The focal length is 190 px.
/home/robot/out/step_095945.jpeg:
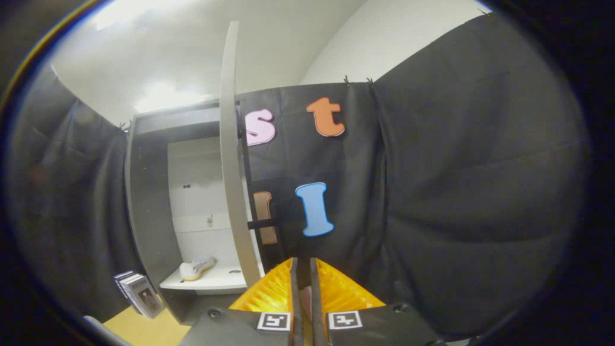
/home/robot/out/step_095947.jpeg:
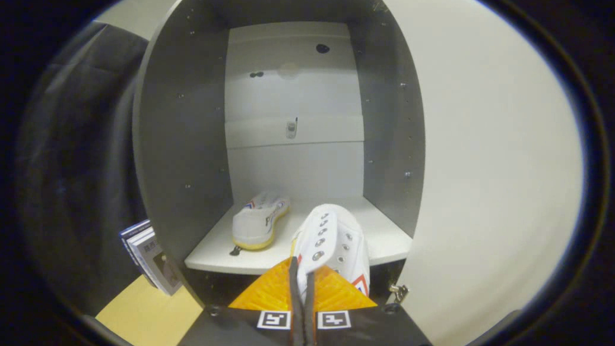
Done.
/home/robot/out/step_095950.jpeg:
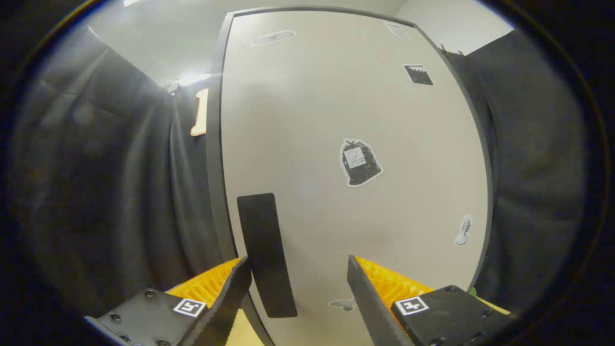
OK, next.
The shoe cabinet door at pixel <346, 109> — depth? I'd say 7.5in.
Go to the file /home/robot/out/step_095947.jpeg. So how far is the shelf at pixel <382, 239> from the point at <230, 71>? About 21.1in, straight-line.
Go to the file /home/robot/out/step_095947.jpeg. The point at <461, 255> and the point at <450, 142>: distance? Close to 5.4in.
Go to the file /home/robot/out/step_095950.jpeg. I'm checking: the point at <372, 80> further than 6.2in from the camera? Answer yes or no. yes
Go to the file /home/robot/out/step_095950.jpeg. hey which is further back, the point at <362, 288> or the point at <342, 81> The point at <342, 81>, it's more distant.
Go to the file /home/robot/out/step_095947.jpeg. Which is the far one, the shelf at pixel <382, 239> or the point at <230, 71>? The point at <230, 71>, by depth.
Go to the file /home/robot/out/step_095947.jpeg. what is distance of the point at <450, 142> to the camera Approximately 6.4in.
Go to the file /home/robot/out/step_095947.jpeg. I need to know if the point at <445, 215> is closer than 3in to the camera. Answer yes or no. no
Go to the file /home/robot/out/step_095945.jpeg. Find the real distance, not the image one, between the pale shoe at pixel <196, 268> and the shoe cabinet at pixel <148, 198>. Just about 12.0in.
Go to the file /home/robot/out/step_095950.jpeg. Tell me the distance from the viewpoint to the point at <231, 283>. I'd say 3.9in.
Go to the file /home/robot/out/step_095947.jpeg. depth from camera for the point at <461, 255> Maybe 5.3in.
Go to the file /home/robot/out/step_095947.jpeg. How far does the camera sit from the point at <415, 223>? Roughly 9.6in.
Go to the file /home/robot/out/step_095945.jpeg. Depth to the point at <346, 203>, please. About 38.6in.
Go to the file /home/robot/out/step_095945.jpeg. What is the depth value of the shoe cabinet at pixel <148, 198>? I'd say 18.5in.
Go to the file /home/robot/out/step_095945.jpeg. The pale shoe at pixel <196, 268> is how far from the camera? I'd estimate 18.6in.
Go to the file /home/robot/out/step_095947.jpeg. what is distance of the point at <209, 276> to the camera Approximately 10.5in.
